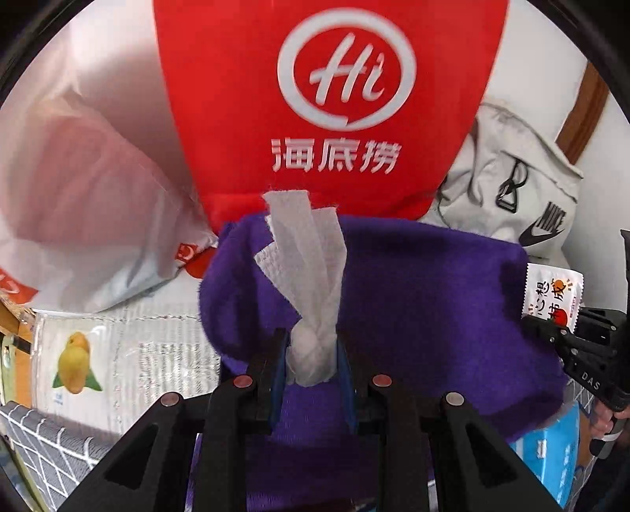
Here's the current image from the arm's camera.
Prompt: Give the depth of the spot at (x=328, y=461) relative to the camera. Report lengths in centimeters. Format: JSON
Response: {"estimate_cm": 12.8}

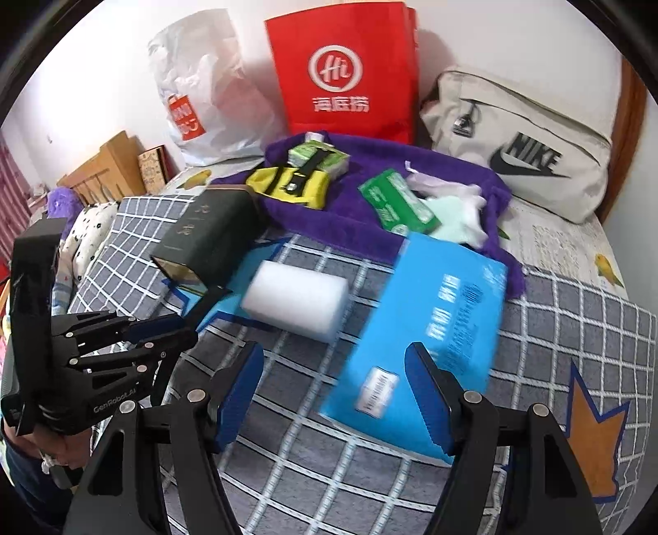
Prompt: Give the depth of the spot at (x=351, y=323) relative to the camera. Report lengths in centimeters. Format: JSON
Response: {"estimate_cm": 21.9}

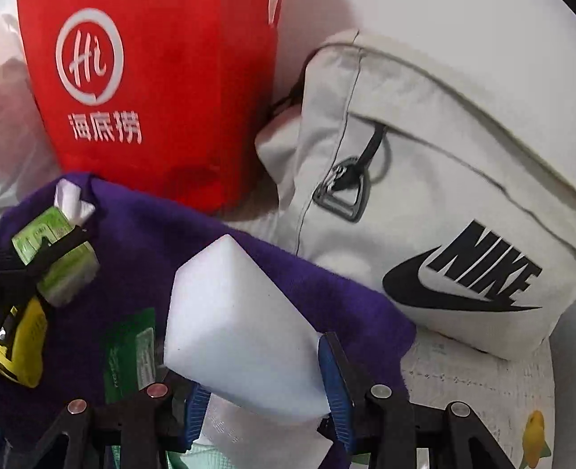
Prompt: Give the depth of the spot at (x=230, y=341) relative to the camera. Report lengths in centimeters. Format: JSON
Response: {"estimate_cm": 7.3}

